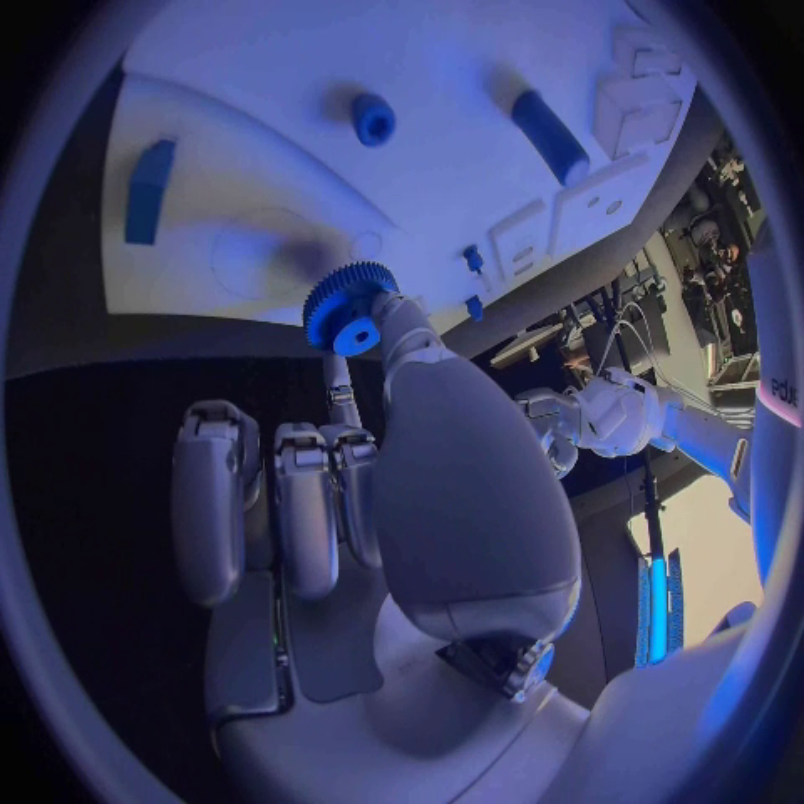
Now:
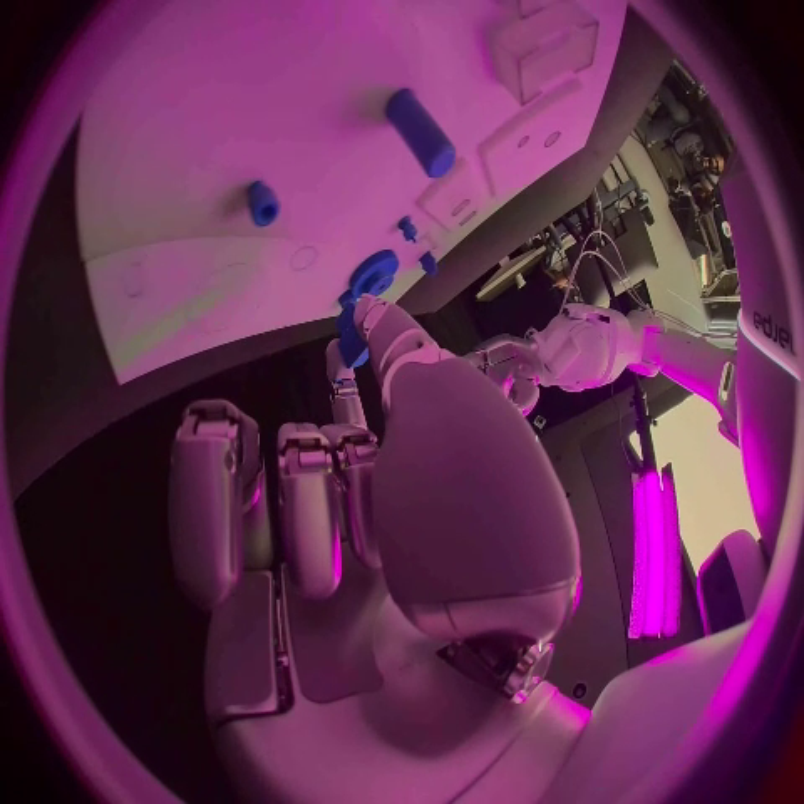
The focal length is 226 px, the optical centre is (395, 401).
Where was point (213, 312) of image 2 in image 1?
[245, 266]
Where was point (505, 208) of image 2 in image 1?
[552, 270]
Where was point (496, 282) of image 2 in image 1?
[511, 351]
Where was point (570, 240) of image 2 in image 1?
[589, 319]
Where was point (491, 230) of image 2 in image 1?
[533, 291]
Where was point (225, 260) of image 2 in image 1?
[283, 196]
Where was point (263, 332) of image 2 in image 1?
[292, 325]
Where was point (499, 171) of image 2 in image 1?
[565, 227]
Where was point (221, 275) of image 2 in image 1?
[272, 216]
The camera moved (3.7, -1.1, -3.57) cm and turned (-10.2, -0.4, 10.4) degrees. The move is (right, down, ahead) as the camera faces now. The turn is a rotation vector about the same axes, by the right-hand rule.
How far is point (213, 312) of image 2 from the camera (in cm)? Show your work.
In image 1: (245, 266)
Lens distortion: too large to triangulate
Depth ≈ 12.9 cm
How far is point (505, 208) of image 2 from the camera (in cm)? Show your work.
In image 1: (552, 270)
Lens distortion: too large to triangulate
Depth ≈ 26.9 cm
